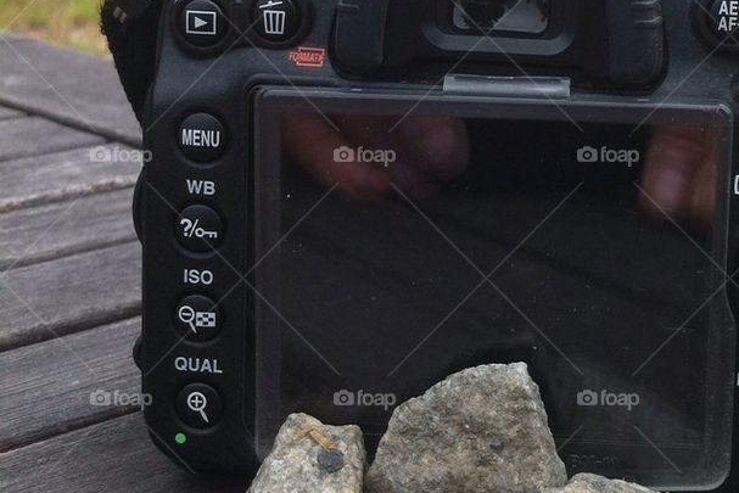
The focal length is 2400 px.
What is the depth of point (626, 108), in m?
0.347
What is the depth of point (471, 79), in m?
0.348
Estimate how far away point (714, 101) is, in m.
0.352
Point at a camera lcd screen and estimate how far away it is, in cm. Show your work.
Pixel: (499, 268)
Edges: (256, 212), (728, 319)
Size in pixels = √((728 - 256)² + (319 - 212)²) = 484 px
Real size ≈ 7.2 cm
Depth = focal length × real size / size in pixels = 2400 × 7.2 / 484 = 35.7 cm
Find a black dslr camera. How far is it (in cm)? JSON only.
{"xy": [578, 167], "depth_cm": 35.0}
